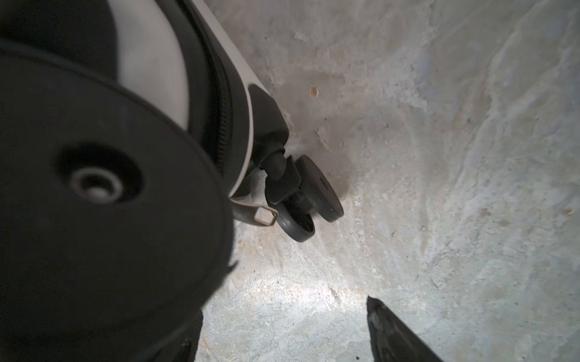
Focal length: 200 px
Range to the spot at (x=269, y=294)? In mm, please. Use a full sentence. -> Measured from the camera, the spot at (x=269, y=294) is 229 mm away.
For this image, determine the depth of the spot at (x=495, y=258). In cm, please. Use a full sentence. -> From the viewpoint of this photo, the spot at (x=495, y=258) is 15.5 cm away.
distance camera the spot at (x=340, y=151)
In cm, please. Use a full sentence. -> The camera is separated from the spot at (x=340, y=151) by 18.9 cm.
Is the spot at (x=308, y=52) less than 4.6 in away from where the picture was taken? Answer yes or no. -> no
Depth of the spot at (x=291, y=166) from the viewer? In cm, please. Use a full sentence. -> Seen from the camera, the spot at (x=291, y=166) lies at a depth of 15.1 cm.
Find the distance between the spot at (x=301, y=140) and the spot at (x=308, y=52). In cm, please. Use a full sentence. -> The segment joining the spot at (x=301, y=140) and the spot at (x=308, y=52) has a length of 7.7 cm.
